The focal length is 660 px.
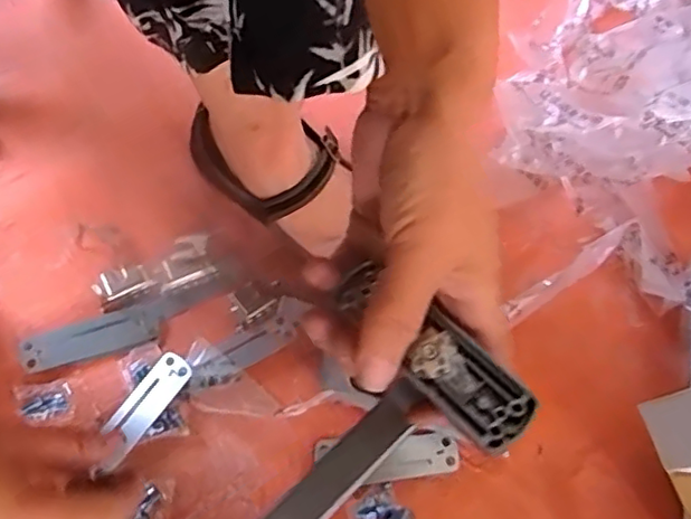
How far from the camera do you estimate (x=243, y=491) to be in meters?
0.437

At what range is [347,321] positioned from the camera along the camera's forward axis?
0.289m

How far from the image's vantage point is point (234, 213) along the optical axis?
0.535 m

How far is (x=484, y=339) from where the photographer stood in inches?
10.92

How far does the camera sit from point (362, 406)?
1.466 feet

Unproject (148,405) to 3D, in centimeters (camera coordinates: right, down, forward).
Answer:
(-13.6, 10.1, 45.2)

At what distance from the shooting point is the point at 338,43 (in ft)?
0.658

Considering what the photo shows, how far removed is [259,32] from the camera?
206mm

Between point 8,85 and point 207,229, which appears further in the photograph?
point 8,85

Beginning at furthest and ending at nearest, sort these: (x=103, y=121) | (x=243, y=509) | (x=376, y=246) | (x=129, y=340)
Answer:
(x=103, y=121) > (x=129, y=340) > (x=243, y=509) > (x=376, y=246)

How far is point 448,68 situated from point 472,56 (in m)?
0.011

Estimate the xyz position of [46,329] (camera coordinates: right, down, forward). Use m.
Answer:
(-0.219, 0.051, 0.480)

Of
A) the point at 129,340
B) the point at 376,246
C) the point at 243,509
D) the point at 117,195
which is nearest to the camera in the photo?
the point at 376,246

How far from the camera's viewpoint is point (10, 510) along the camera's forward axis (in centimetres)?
27.3

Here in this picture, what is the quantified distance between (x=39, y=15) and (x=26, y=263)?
277mm

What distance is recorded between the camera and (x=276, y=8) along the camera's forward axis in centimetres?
19.8

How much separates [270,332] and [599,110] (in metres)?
0.289

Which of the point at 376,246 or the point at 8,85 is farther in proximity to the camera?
the point at 8,85

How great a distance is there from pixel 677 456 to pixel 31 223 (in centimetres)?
48.0

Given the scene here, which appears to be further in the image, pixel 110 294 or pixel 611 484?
pixel 110 294

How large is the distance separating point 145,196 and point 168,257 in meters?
0.060

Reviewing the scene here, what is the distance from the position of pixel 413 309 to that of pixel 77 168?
395 millimetres

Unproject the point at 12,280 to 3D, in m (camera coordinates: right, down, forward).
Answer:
(-0.253, 0.016, 0.498)
